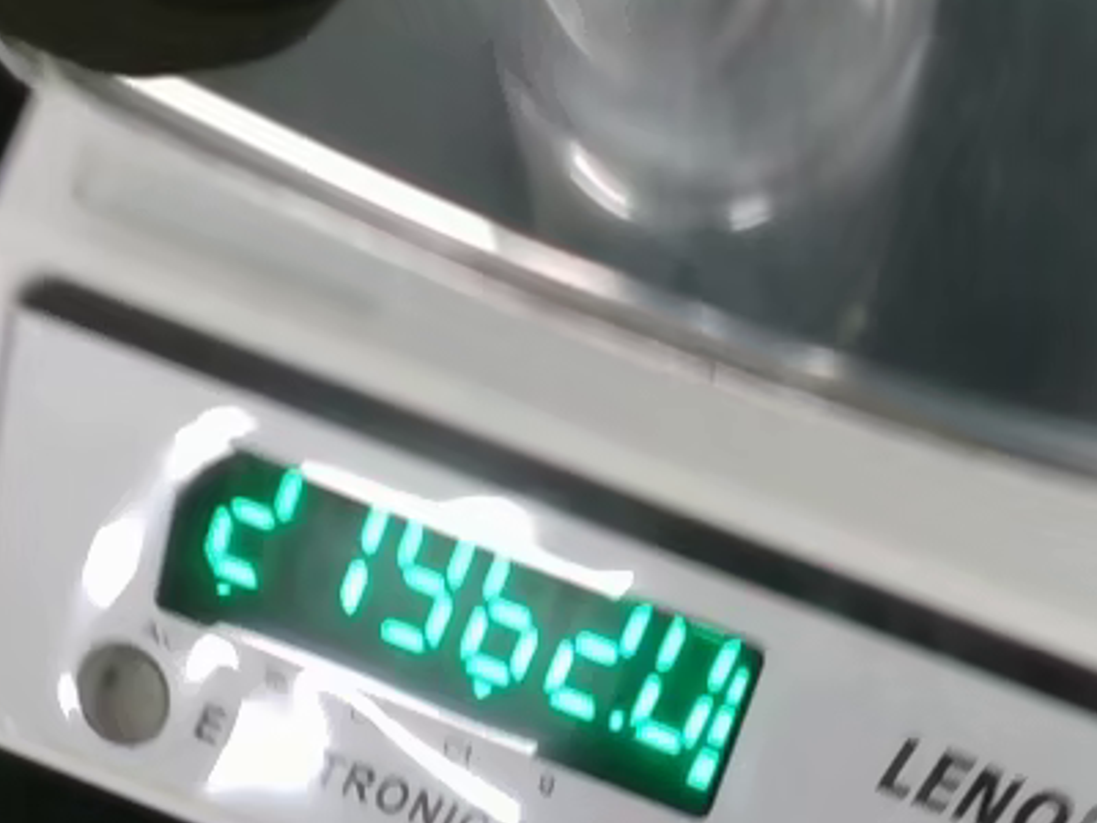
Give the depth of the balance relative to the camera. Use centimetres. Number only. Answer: 19
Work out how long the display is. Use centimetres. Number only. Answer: 7
